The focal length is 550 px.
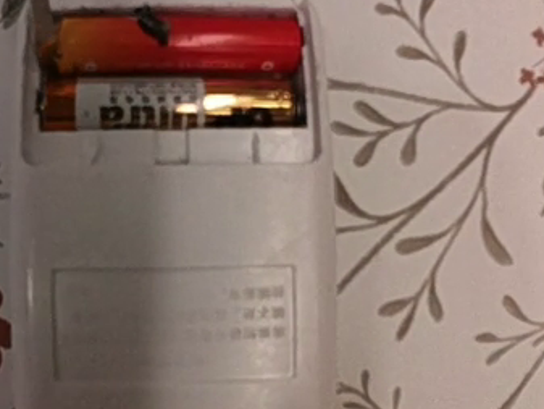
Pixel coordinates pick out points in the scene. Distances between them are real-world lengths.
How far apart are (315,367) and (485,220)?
0.047 meters

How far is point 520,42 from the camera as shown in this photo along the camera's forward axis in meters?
0.110

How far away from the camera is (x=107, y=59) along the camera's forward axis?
8.7 cm

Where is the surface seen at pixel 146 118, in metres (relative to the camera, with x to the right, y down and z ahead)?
(-0.020, -0.014, 0.087)

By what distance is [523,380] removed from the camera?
0.104 meters

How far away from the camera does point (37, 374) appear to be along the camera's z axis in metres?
0.078

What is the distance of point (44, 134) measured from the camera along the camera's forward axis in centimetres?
8.3

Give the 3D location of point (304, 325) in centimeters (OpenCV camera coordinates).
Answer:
(0.5, 1.9, 8.5)

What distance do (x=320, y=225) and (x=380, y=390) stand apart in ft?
0.125

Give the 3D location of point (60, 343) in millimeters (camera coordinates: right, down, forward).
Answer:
(-32, 22, 79)

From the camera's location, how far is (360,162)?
0.106 m

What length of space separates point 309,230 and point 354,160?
0.081ft

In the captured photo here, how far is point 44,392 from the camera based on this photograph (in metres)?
0.078

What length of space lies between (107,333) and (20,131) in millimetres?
36

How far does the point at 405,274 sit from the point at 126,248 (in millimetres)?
54

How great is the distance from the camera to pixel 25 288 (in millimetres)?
79

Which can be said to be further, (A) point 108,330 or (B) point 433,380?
(B) point 433,380

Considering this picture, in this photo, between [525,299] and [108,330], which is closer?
[108,330]

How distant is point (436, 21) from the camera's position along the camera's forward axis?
4.32 inches
